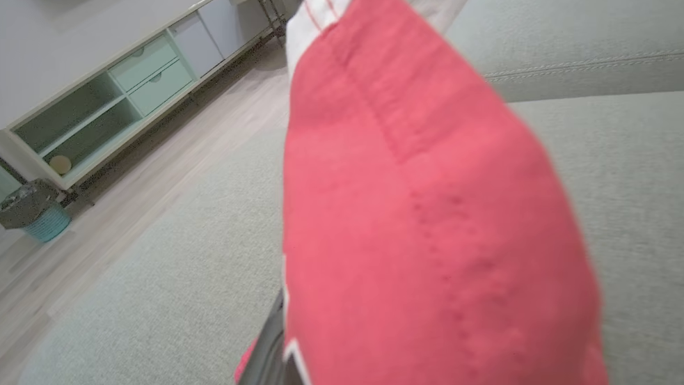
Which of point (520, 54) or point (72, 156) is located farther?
point (72, 156)

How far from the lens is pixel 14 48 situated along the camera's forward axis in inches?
64.01

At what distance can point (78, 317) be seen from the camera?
1.184 ft

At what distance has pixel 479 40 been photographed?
536 mm

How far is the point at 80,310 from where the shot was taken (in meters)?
0.37

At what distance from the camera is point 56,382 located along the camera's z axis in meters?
0.29

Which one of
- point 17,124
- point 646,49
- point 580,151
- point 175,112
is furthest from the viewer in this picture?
point 175,112

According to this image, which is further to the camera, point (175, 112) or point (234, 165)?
point (175, 112)

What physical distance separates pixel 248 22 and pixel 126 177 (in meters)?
1.32

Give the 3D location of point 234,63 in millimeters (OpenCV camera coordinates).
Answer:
(-847, -1018, 2774)

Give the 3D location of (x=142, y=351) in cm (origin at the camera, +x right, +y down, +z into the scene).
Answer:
(-17.0, 13.5, 27.0)

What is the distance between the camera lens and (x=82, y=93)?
170.4 cm

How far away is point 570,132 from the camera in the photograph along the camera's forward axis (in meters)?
0.28

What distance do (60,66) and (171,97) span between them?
1.851 feet

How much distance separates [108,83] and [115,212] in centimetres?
75.0

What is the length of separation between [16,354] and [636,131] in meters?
1.58

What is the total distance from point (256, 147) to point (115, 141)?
66.07 inches

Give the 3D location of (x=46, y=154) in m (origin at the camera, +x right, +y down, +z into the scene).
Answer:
(-1.419, -0.187, 1.560)

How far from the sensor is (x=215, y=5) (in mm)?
2184

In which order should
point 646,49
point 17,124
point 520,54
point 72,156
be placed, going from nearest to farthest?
1. point 646,49
2. point 520,54
3. point 17,124
4. point 72,156

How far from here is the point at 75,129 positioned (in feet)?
5.37

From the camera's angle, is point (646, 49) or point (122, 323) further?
point (646, 49)

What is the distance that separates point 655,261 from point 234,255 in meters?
0.29
